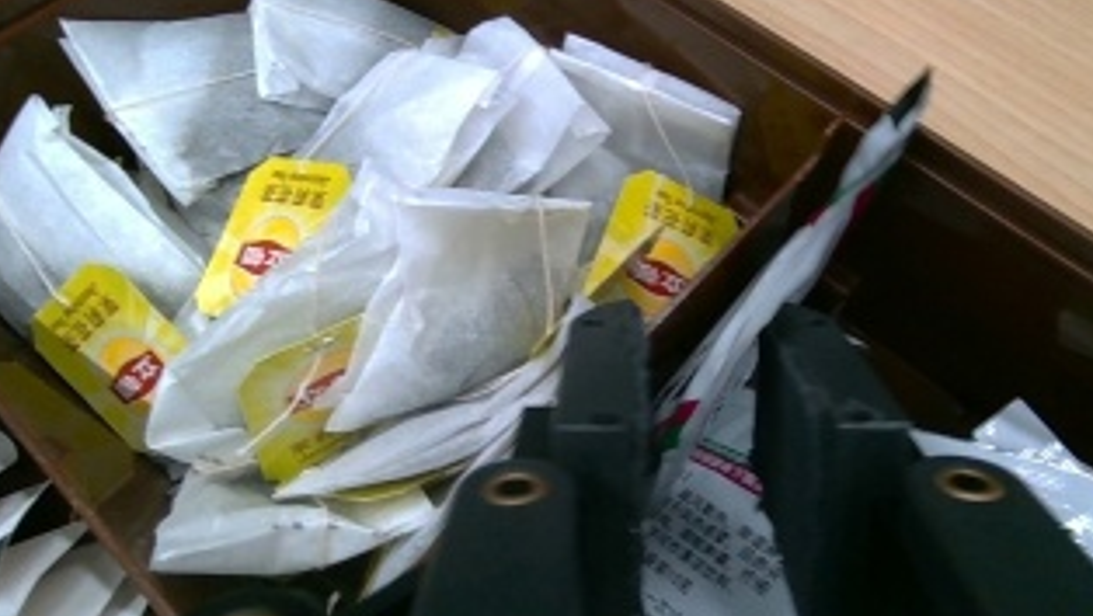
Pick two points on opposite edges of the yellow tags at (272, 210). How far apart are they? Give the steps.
Real span ≈ 3.2 cm
Endpoints: (199, 284), (322, 161)
Span in the image = √((322 - 199)² + (284 - 161)²) = 174 px
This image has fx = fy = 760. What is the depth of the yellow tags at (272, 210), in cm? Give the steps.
Distance from the camera = focal length × real span / span in the image = 760 × 3.2 / 174 = 14.0 cm
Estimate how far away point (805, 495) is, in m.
0.078
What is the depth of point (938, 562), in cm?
6.0
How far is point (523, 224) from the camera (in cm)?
12.9
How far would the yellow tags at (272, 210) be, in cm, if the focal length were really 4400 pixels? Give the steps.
Distance from the camera = focal length × real span / span in the image = 4400 × 3.2 / 174 = 80.9 cm
